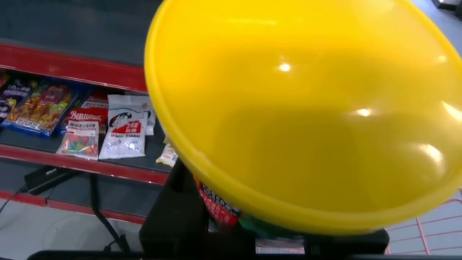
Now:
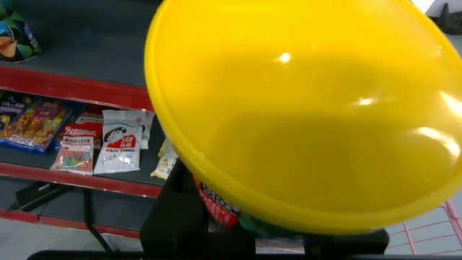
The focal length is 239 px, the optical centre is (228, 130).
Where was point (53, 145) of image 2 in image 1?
[59, 129]
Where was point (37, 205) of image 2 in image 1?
[45, 189]
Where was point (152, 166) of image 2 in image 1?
[158, 152]
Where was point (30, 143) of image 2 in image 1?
[36, 126]
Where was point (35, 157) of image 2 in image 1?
[41, 140]
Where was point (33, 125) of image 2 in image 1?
[39, 108]
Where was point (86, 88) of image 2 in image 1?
[89, 68]
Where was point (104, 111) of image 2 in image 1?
[109, 96]
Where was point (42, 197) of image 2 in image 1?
[50, 181]
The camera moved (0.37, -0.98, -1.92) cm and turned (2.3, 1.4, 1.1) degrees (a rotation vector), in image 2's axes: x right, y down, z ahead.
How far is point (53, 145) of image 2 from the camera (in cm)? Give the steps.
Same point in image 1: (59, 129)
Lens distortion: small
Corrected for the turn = (59, 129) rotated by (-2.3, -1.4, -1.1) degrees = (50, 142)
Shift in x = 50 − 53 = -3 px, too small to triangulate
Estimated depth ≈ 77.3 cm
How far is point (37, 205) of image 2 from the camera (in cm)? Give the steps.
Same point in image 1: (45, 189)
Lens distortion: small
Corrected for the turn = (45, 189) rotated by (-2.3, -1.4, -1.1) degrees = (35, 204)
Shift in x = 35 − 37 = -2 px, too small to triangulate
Estimated depth ≈ 104.7 cm
